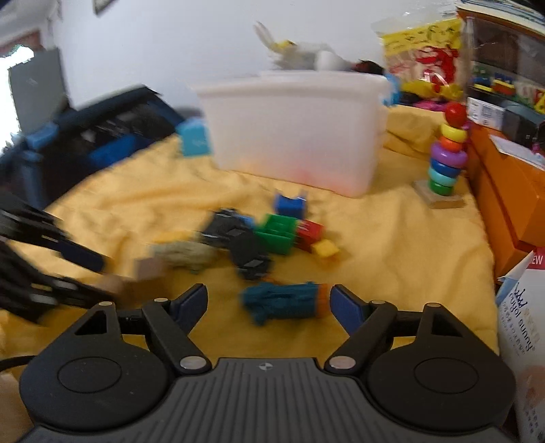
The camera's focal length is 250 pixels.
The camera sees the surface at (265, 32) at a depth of 19.9 inches.
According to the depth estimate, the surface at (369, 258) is 8.2 inches from the camera.
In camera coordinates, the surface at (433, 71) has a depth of 15.0 inches.
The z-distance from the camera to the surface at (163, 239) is 9.4 inches.
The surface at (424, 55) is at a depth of 15.3 inches.
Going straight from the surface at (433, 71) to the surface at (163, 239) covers 23.3 inches.
